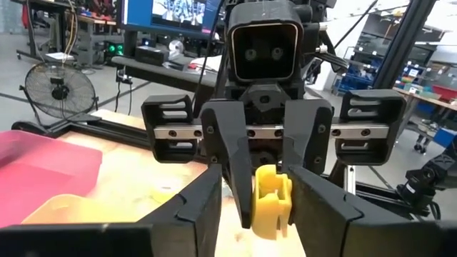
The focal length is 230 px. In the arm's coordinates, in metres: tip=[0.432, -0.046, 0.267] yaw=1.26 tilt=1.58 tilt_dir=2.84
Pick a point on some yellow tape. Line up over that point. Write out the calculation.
Yellow tape: pixel (272, 200)
Going straight down, the gripper lands at: (247, 185)
Offset right in the picture: about 0.008 m
Offset up in the picture: about -0.021 m
Picture right, in the arm's axes = (cos(yaw), sin(yaw)) = (cos(1.26), sin(1.26)) = (0.306, 0.952)
Picture up, in the arm's axes = (-sin(yaw), cos(yaw)) = (-0.952, 0.306)
Move = offset right * picture right + offset up * picture up = 0.008 * (0.306, 0.952) + (-0.021) * (-0.952, 0.306) = (0.022, 0.001) m
New position = tip + move = (0.432, -0.046) + (0.022, 0.001) = (0.454, -0.045) m
Length of the move = sqrt(0.022^2 + 0.001^2) = 0.022 m
Lined up before moving (within 0.02 m)? 0.022 >= 0.02, so no
